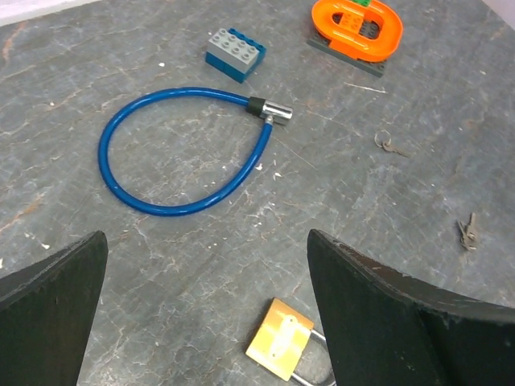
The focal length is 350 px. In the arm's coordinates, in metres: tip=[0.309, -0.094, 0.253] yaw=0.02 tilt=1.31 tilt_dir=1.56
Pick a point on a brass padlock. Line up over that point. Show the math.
Brass padlock: pixel (286, 331)
Where the gripper would land: (182, 306)
Gap right in the image: about 0.106 m
Gap up in the image: about -0.026 m
Image right, in the arm's axes = (cos(yaw), sin(yaw)) = (cos(0.02), sin(0.02)) = (1.000, 0.020)
Image up, in the arm's axes = (-sin(yaw), cos(yaw)) = (-0.020, 1.000)
Move = gap right * image right + gap up * image up = 0.106 * (1.000, 0.020) + (-0.026) * (-0.020, 1.000) = (0.107, -0.024) m
Goal = tip + move = (0.309, -0.094) + (0.107, -0.024) = (0.416, -0.118) m
Length of the move = sqrt(0.107^2 + (-0.024)^2) = 0.110 m
Lined up to begin with (within 0.02 m)? 0.110 >= 0.02, so no
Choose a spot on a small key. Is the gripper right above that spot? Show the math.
Small key: pixel (388, 146)
Where the gripper would land: (182, 306)
Gap right in the image: about 0.282 m
Gap up in the image: about 0.216 m
Image right, in the arm's axes = (cos(yaw), sin(yaw)) = (cos(0.02), sin(0.02)) = (1.000, 0.020)
Image up, in the arm's axes = (-sin(yaw), cos(yaw)) = (-0.020, 1.000)
Move = gap right * image right + gap up * image up = 0.282 * (1.000, 0.020) + 0.216 * (-0.020, 1.000) = (0.278, 0.222) m
Goal = tip + move = (0.309, -0.094) + (0.278, 0.222) = (0.587, 0.128) m
Length of the move = sqrt(0.278^2 + 0.222^2) = 0.356 m
Lined up (within 0.02 m)? 0.356 >= 0.02, so no
